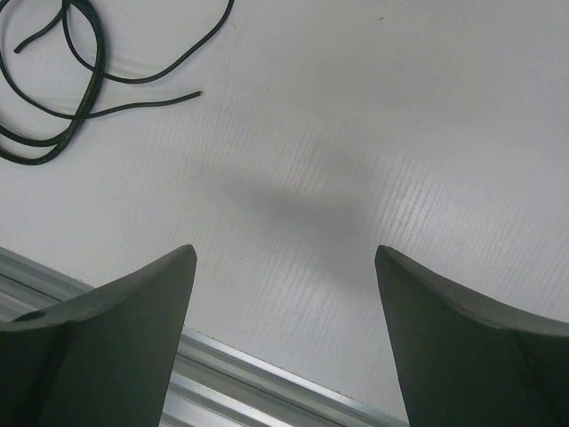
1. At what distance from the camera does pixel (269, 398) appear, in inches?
10.8
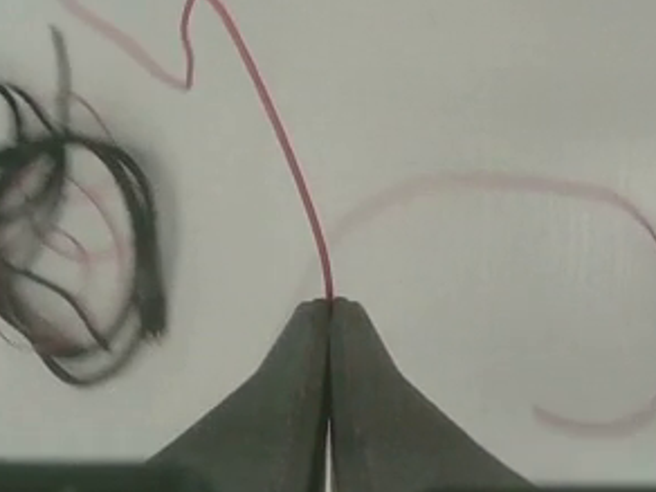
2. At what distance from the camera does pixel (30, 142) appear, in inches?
19.6
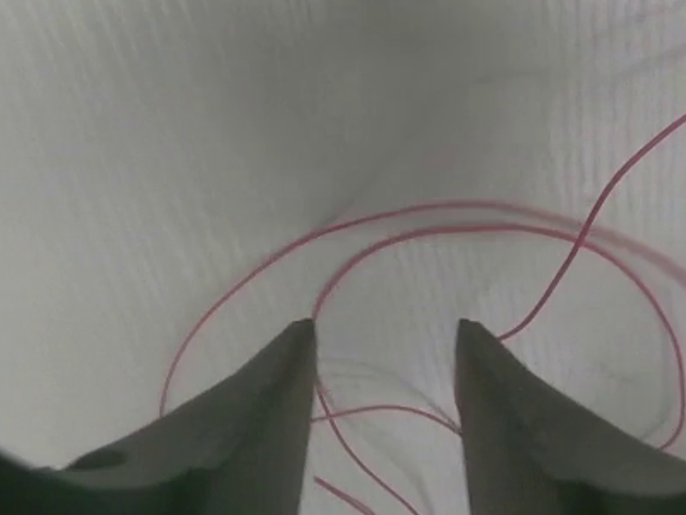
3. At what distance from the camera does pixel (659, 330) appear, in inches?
6.9
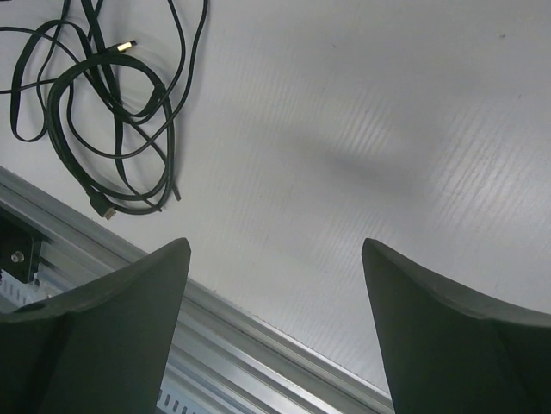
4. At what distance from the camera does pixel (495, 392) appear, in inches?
2.5
